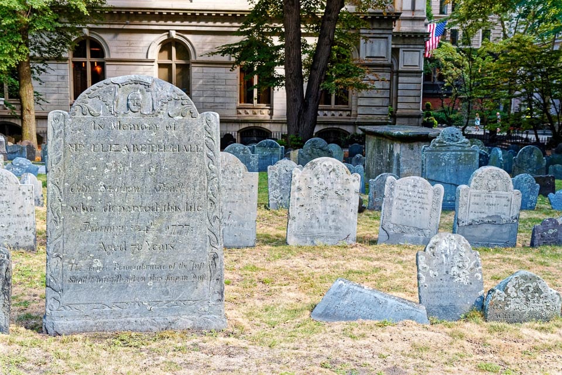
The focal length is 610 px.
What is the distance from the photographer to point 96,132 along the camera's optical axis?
5.50 metres

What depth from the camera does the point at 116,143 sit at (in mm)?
5527

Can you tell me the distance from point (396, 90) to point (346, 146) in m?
8.52

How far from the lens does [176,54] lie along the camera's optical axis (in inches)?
1201

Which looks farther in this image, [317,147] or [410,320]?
[317,147]

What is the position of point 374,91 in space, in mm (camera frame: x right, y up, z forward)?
(4640, 4756, 30234)

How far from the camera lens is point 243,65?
24375 mm

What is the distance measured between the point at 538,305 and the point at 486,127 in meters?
21.4

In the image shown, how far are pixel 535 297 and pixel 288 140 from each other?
15213 millimetres

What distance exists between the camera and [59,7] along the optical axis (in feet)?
75.4

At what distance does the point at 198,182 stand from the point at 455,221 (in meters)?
5.40

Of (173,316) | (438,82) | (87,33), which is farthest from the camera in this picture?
(438,82)

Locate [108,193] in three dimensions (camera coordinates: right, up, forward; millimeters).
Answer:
(-1566, -50, 5543)

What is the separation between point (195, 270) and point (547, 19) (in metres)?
20.5

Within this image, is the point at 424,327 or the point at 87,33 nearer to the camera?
the point at 424,327

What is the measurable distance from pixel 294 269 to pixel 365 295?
7.12ft

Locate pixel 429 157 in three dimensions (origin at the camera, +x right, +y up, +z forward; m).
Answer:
(3.13, 0.62, 12.90)

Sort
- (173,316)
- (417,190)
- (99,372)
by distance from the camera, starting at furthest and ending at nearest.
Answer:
(417,190)
(173,316)
(99,372)

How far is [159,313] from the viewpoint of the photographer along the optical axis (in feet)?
18.7

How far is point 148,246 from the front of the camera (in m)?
5.62

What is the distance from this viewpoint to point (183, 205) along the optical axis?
564cm

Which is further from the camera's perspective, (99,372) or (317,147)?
(317,147)

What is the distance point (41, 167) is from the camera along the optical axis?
16.8 m
